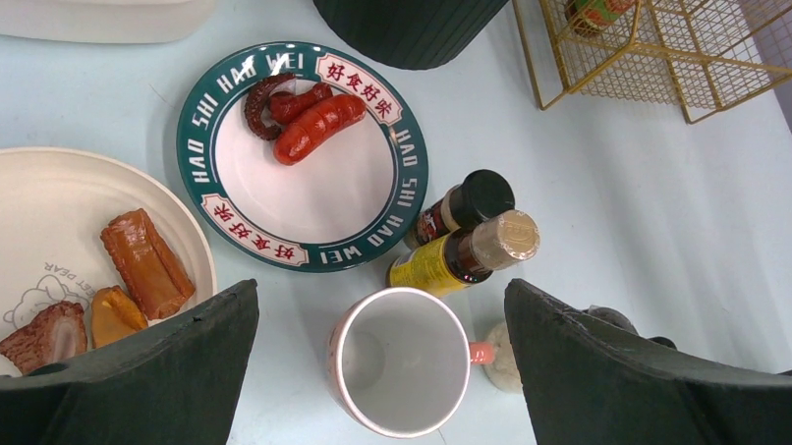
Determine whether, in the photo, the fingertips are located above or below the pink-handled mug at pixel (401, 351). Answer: above
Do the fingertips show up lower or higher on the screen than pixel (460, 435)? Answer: higher
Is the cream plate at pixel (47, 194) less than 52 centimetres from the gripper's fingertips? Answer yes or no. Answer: yes
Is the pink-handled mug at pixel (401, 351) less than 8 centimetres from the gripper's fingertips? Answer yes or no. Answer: no
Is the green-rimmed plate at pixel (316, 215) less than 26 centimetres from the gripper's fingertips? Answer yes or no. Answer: yes
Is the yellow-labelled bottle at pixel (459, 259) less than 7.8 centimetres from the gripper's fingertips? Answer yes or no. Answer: no
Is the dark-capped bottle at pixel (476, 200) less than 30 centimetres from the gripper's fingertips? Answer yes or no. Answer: yes
